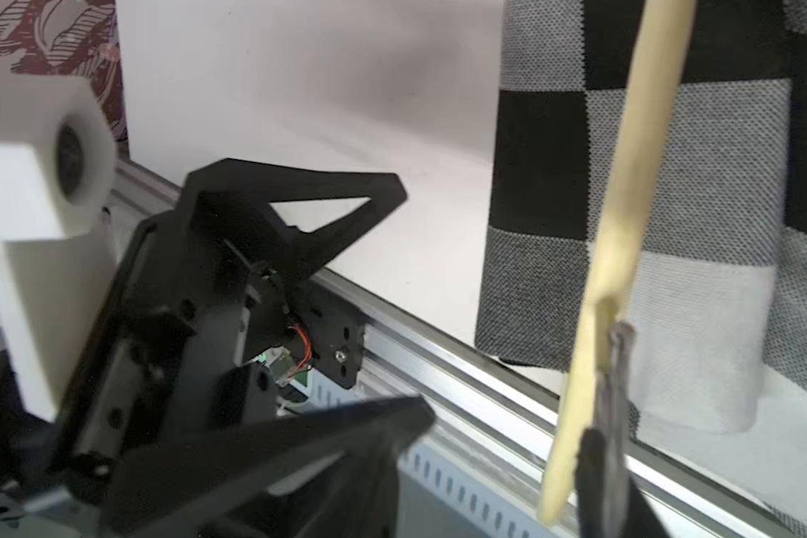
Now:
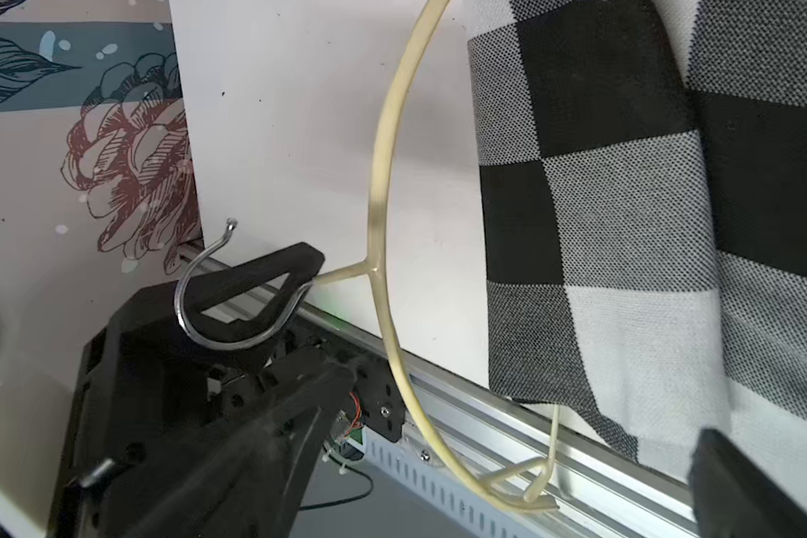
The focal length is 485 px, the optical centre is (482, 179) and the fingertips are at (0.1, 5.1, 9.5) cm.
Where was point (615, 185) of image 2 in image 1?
[673, 133]
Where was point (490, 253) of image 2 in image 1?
[497, 195]
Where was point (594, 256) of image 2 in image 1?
[631, 212]
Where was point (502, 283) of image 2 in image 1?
[507, 231]
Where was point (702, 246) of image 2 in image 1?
[771, 216]
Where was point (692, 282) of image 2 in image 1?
[752, 255]
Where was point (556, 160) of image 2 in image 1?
[602, 94]
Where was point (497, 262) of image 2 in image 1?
[504, 207]
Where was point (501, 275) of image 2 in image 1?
[508, 222]
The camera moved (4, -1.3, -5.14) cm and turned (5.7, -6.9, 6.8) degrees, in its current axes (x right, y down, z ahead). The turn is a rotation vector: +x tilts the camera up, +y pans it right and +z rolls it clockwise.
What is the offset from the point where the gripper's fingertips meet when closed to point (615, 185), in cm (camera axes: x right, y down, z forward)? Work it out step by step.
Same point in image 1: (673, 133)
Lens distortion: small
Without the rotation = (673, 133) rotated by (-5.7, 6.9, -6.8) degrees = (738, 153)
Shift in x = 738 - 615 = 123 px
Pixels from centre = 738 - 482 = 256 px
Depth = (focal length · move right - pixels from centre · move ahead) / shift = (485 · 4 - 256 · (-5.14)) / 123 = (1940 - (-1315.84)) / 123 = 3255.84 / 123 = 26.5 cm
Right of the camera = (x - centre x) · depth / focal length = (615 - 482) · 26.5 / 485 = 7.3 cm
Down from the camera = (y - centre y) · depth / focal length = (185 - 179) · 26.5 / 485 = 0.3 cm
Offset = (right, down, depth) - fingertips = (7.3, 0.3, 26.5) - (0.1, 5.1, 9.5) = (7.2, -4.8, 17.0) cm
Would the fingertips close on that exact spot? no
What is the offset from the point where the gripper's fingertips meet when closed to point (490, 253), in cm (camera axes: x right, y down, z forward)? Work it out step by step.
Same point in image 1: (497, 195)
Lens distortion: small
Without the rotation = (497, 195) rotated by (-5.7, 6.9, -6.8) degrees = (561, 239)
Shift in x = 561 - 490 = 71 px
Pixels from centre = 561 - 482 = 79 px
Depth = (focal length · move right - pixels from centre · move ahead) / shift = (485 · 4 - 79 · (-5.14)) / 71 = (1940 - (-406.06)) / 71 = 2346.06 / 71 = 33.0 cm
Right of the camera ≈ 0.5 cm
Down from the camera ≈ 4.7 cm
Offset = (right, down, depth) - fingertips = (0.5, 4.7, 33.0) - (0.1, 5.1, 9.5) = (0.4, -0.4, 23.5) cm
Would the fingertips close on that exact spot? no
